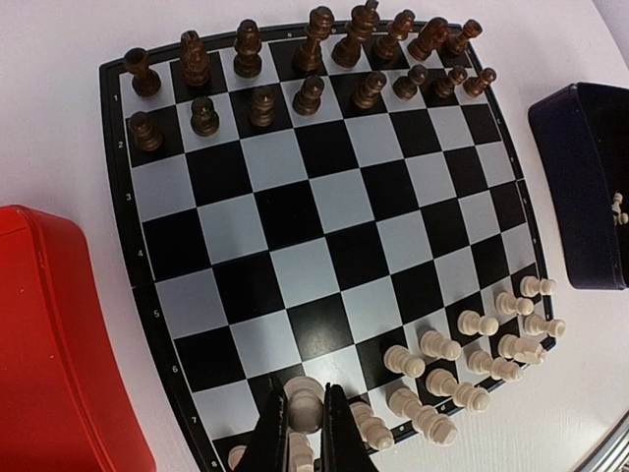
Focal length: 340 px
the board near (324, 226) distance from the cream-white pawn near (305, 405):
110 millimeters
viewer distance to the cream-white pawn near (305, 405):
89 millimeters
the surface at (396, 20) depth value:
173 millimeters
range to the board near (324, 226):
184 millimeters
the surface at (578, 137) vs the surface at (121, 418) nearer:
the surface at (121, 418)
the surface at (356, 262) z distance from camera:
186 millimeters
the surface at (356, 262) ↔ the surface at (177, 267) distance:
98 millimeters
